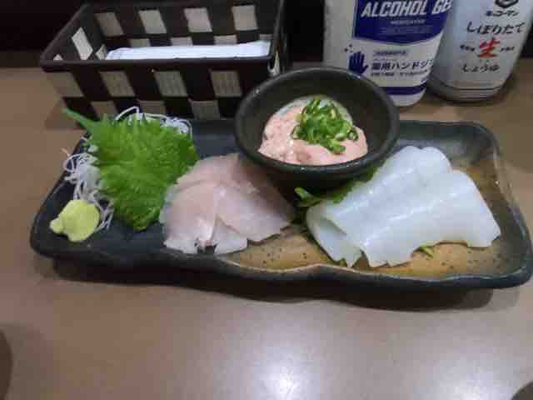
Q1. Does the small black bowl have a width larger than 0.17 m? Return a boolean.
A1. false

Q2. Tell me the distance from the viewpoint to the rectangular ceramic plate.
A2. ~0.264 m

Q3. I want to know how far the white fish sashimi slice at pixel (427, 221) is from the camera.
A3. ~0.251 m

